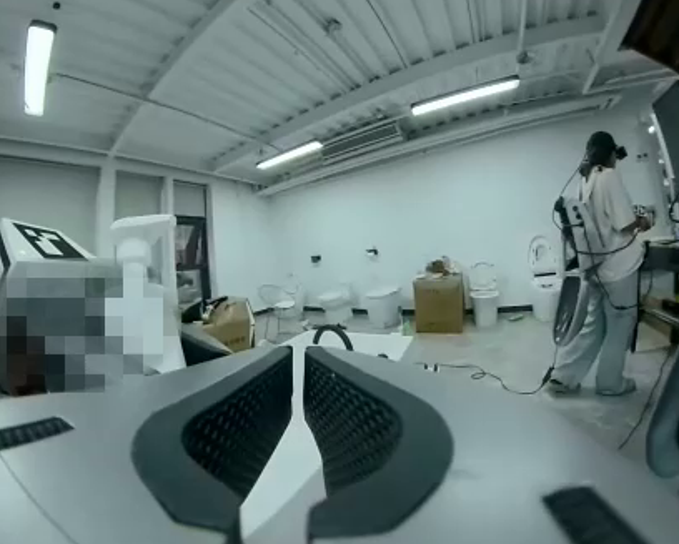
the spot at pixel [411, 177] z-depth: 3.79m
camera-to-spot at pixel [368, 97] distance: 2.34m
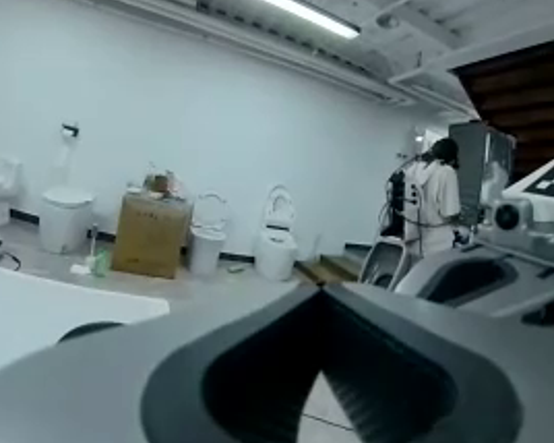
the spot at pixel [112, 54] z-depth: 2.91m
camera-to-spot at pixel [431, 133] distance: 4.59m
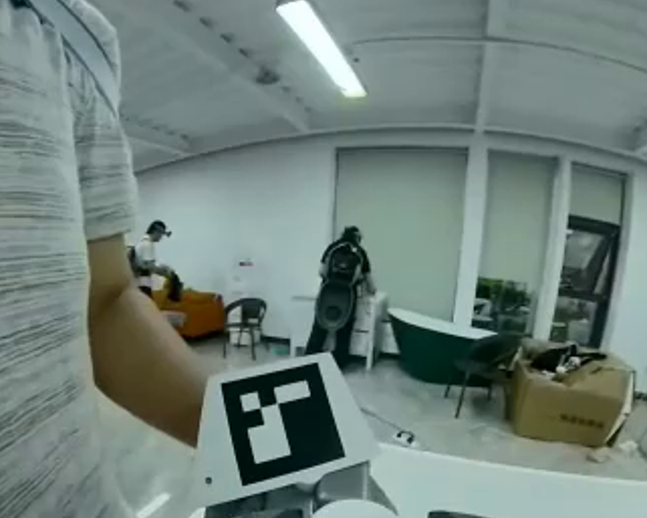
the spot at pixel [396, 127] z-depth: 3.69m
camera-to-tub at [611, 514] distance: 0.46m
